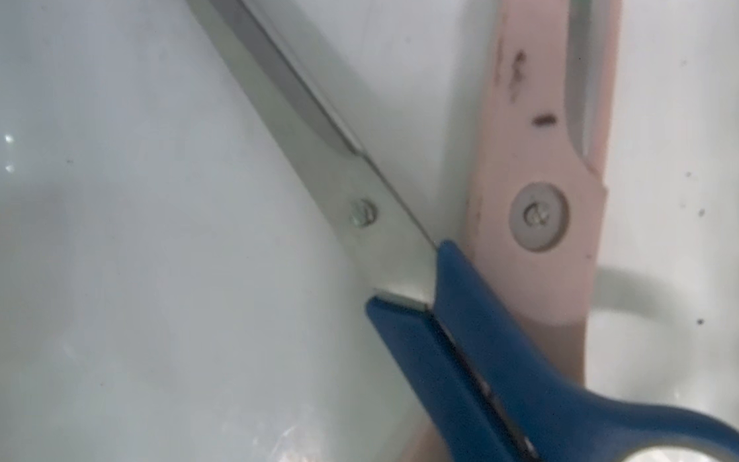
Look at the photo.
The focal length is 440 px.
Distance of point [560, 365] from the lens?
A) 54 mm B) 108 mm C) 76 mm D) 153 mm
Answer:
C) 76 mm
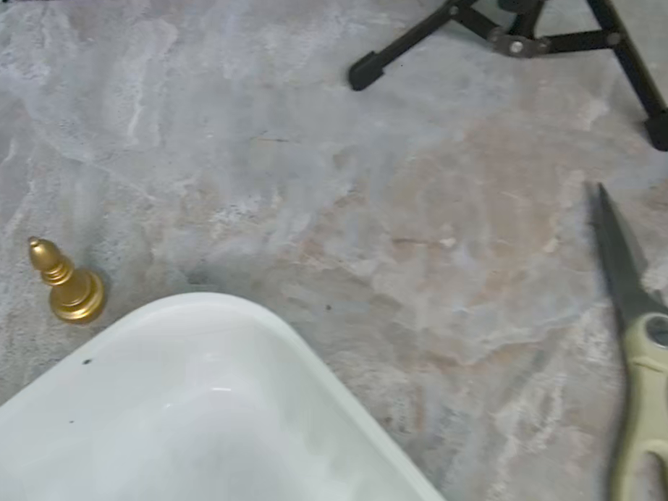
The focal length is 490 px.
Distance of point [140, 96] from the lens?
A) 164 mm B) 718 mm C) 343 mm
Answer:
C) 343 mm
